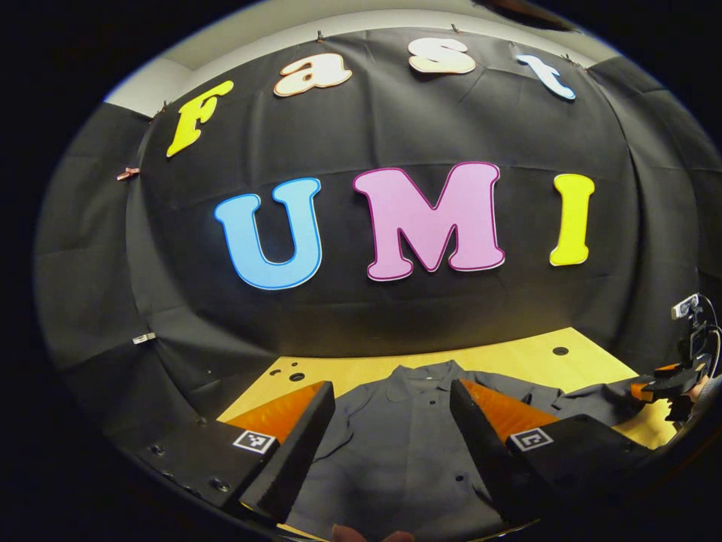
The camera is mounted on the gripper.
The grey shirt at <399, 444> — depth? 13.3 inches
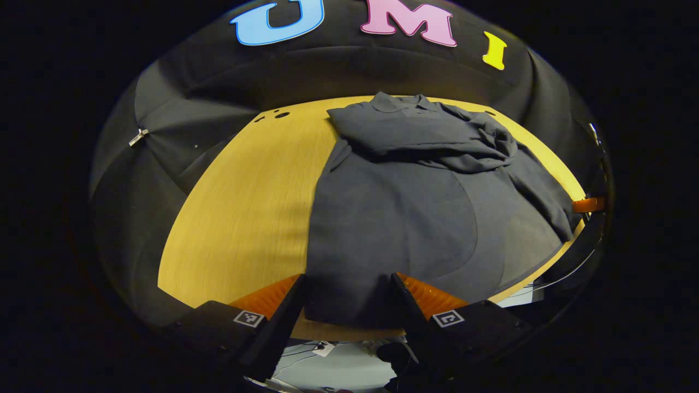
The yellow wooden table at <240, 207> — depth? 9.2 inches
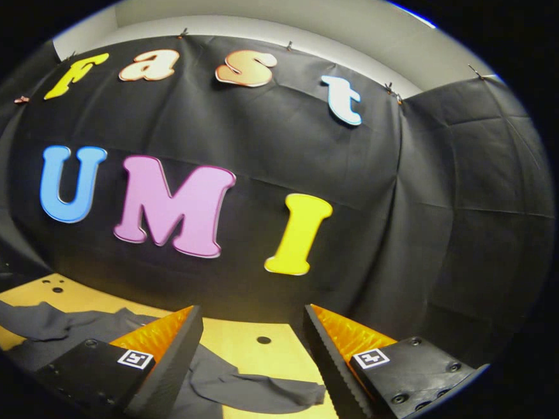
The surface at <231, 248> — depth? 24.2 inches
